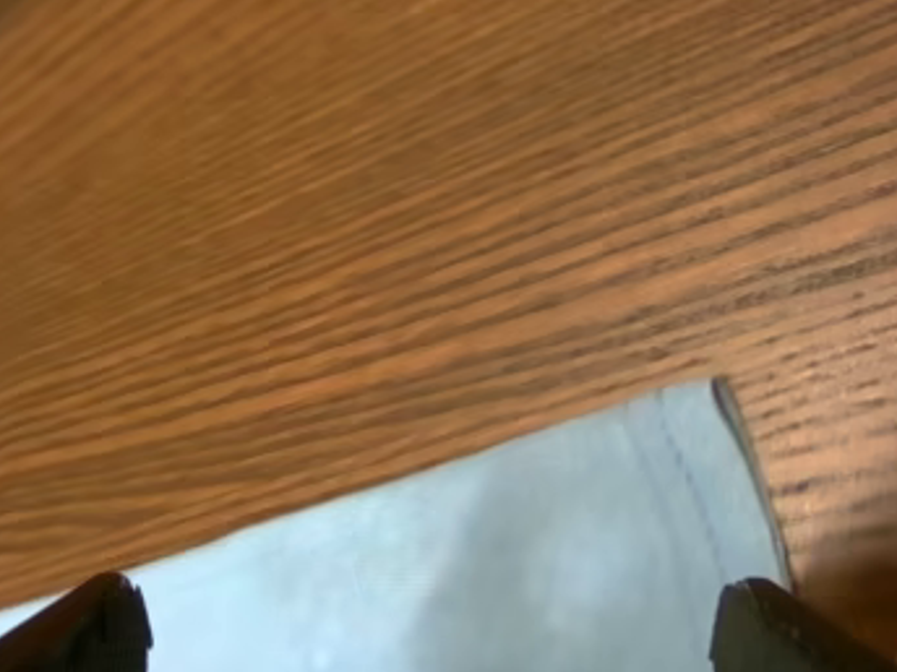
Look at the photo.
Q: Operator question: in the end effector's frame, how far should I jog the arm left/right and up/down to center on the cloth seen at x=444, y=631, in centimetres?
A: 0.3 right, 4.5 down
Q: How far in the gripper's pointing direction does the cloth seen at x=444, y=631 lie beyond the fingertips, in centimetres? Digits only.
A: 4.3
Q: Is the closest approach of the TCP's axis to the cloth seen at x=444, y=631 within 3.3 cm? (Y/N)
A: N
